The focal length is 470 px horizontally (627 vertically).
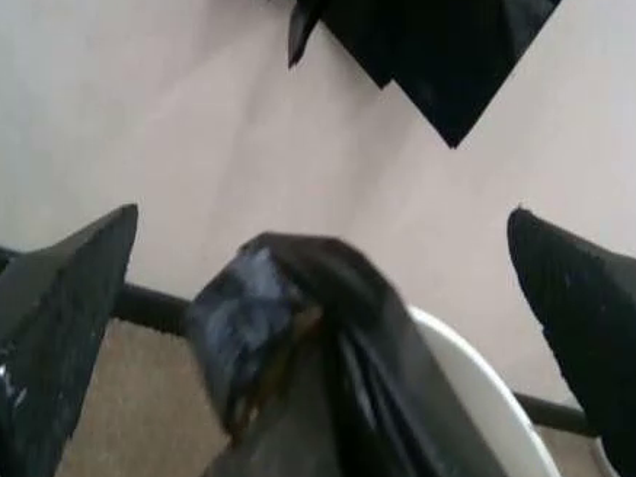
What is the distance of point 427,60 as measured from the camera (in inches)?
17.65

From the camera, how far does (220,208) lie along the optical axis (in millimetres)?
582

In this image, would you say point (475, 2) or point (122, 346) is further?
point (122, 346)

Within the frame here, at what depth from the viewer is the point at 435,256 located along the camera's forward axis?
2.299ft

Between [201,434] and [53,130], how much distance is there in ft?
1.12

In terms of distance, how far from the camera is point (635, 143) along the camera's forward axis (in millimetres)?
649

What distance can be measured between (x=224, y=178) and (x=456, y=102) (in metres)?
0.27

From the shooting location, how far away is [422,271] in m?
0.71

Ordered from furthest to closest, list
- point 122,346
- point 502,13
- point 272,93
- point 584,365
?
1. point 122,346
2. point 272,93
3. point 502,13
4. point 584,365

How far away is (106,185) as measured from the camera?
0.53 metres

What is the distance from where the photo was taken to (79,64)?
0.45 metres

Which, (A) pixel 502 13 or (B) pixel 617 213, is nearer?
(A) pixel 502 13

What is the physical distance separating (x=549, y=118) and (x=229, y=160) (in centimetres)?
39.4

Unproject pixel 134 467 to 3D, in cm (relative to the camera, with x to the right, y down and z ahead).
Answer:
(-22.0, 20.6, 55.3)

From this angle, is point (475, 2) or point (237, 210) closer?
point (475, 2)

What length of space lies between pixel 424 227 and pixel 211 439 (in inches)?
14.20

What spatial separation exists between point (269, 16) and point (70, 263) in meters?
0.41

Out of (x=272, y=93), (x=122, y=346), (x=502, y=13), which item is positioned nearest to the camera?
(x=502, y=13)

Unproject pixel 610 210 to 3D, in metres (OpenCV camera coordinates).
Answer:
(0.425, -0.031, 0.716)

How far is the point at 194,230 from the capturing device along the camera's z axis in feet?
1.95

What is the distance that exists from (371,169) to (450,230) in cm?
15.5

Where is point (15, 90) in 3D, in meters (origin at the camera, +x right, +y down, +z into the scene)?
(-0.305, -0.112, 0.449)

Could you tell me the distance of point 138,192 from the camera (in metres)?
0.54
